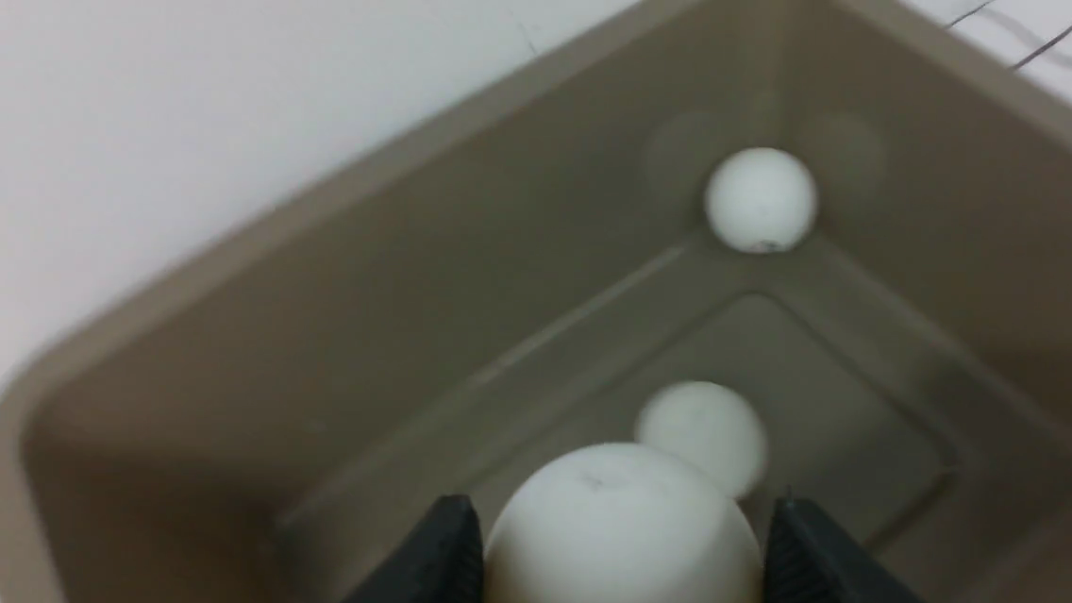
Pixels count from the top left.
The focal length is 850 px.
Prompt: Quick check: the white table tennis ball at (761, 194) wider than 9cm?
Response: No

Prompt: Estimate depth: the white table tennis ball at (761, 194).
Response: About 29.9cm from the camera.

